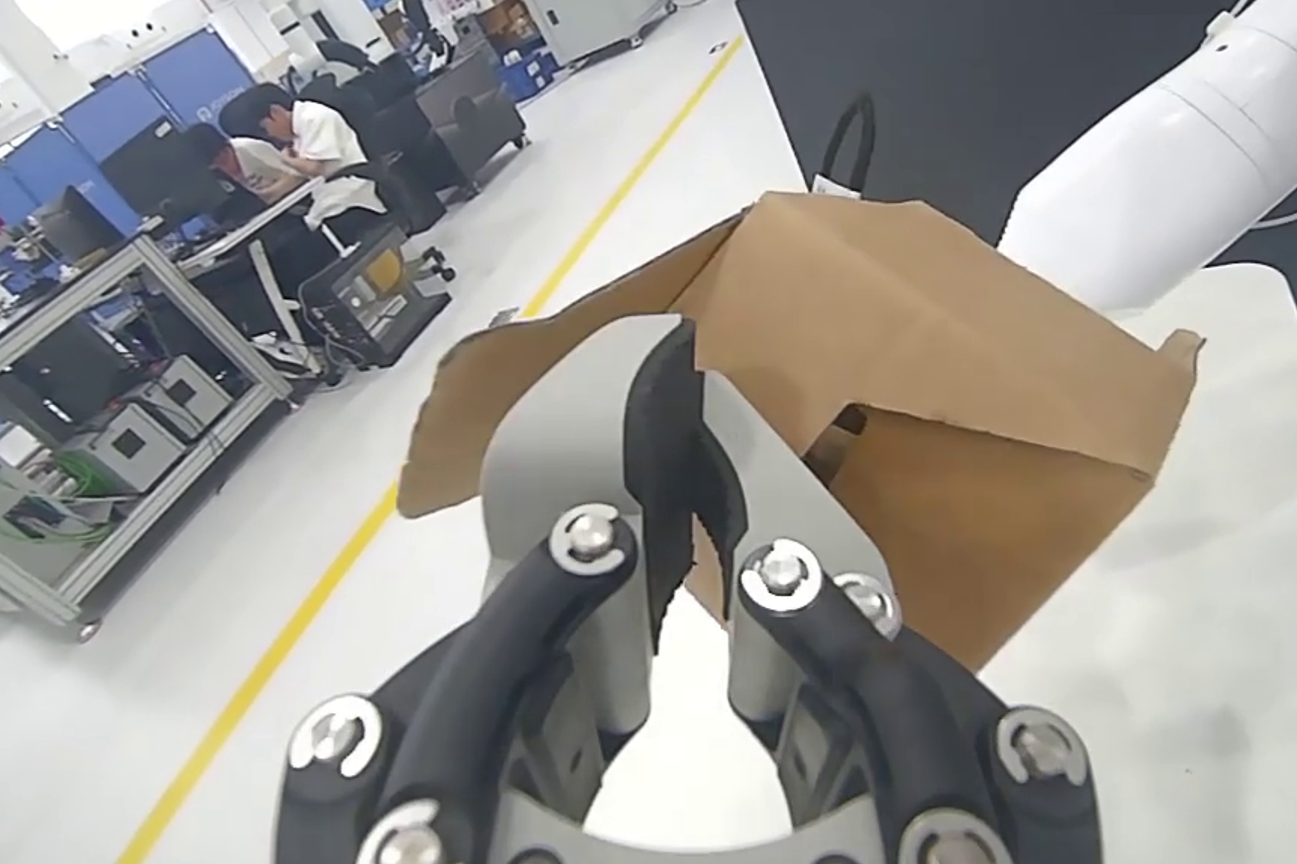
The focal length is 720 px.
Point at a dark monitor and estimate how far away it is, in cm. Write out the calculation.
Location: (157, 169)
Edge pixels: (130, 139), (197, 217)
Size in the image = √((197 - 130)² + (217 - 139)²) = 103 px
Physical size ≈ 36.8 cm
Depth = focal length · physical size / size in the image = 720 · 36.8 / 103 = 257.2 cm
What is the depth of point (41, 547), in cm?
233.5
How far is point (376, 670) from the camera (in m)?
1.67
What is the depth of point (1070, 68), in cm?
99.1
